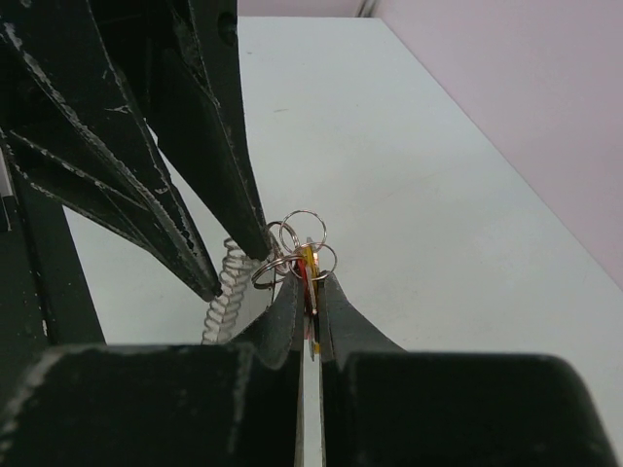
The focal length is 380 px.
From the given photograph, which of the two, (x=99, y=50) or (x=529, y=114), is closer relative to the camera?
(x=99, y=50)

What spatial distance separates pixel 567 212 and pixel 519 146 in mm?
144

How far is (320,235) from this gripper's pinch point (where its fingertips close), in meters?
0.330

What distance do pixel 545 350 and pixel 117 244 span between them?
533 millimetres

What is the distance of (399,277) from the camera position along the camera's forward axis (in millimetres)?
481

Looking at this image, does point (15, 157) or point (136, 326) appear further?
point (136, 326)

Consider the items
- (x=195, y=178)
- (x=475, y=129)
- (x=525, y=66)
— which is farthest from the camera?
(x=475, y=129)

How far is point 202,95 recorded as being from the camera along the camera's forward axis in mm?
121

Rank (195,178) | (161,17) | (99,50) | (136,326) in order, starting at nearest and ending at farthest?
(99,50) → (161,17) → (195,178) → (136,326)

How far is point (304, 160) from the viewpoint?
0.540 meters

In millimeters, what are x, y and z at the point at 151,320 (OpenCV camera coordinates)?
(-157, 81, 362)

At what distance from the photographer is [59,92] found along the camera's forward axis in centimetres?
9.0

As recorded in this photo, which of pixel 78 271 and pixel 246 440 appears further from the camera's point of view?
pixel 78 271

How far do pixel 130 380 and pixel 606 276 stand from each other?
0.762 m

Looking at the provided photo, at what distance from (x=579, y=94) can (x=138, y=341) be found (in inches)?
27.62

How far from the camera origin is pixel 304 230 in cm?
47.5

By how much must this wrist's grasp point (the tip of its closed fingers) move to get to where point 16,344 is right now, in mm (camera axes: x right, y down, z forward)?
(-248, 74, 164)

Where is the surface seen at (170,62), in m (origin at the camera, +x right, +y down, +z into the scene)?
(-0.047, -0.057, 0.123)

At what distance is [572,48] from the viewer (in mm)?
579

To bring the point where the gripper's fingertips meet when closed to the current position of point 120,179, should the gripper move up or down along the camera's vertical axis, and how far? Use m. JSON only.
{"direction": "up", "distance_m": 0.035}

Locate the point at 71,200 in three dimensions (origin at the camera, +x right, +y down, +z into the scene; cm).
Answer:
(-8.7, -1.3, 13.4)

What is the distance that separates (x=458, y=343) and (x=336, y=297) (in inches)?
15.68

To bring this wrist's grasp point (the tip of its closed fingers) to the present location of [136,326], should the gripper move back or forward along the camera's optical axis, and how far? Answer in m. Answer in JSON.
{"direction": "forward", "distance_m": 0.206}

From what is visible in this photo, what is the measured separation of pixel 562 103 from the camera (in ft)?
2.012

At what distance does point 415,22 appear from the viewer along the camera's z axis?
2.609ft

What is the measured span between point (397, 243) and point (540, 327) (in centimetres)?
22.5

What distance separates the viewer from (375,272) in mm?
473
